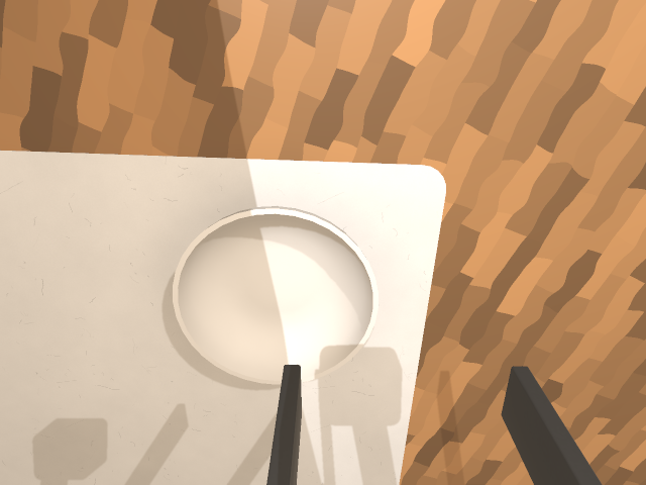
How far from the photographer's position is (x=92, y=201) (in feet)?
0.83

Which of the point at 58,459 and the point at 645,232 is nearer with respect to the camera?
the point at 645,232

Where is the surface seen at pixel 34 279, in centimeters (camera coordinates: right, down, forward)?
(-18.2, 2.3, 27.3)

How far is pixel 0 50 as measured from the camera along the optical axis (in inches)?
8.62

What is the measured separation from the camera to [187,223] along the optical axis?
0.848ft

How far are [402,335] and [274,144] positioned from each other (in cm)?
15.3

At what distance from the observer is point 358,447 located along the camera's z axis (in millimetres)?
337

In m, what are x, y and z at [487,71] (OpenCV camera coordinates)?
(0.085, -0.089, 0.225)

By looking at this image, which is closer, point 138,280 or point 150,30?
point 150,30

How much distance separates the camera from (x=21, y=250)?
10.43 inches

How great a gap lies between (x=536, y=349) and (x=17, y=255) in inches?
13.55

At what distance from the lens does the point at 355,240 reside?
0.26 meters

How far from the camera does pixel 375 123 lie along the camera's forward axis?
23.5 centimetres

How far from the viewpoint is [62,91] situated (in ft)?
0.75

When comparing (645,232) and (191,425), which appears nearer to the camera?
(645,232)

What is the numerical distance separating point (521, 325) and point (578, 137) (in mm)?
125

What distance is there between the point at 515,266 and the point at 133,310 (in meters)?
0.25

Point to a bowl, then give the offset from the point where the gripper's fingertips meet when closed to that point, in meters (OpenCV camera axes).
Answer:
[275,294], offset (-0.055, -0.011, 0.144)
